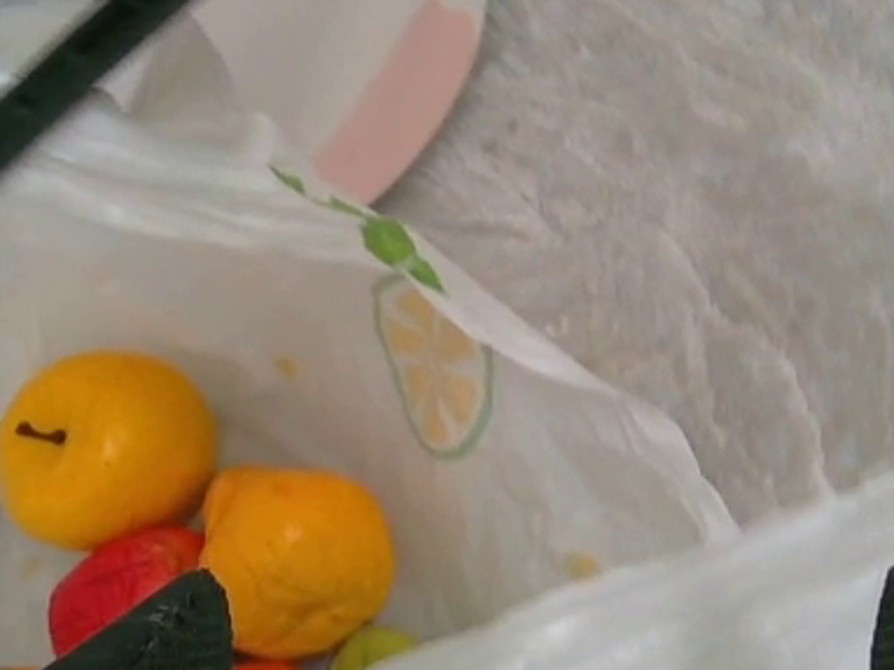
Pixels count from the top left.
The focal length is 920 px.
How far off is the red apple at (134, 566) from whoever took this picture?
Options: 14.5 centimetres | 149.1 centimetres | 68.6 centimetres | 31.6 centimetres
31.6 centimetres
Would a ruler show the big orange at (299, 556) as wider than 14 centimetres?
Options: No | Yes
No
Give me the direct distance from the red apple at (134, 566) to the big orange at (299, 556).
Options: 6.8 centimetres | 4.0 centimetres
6.8 centimetres
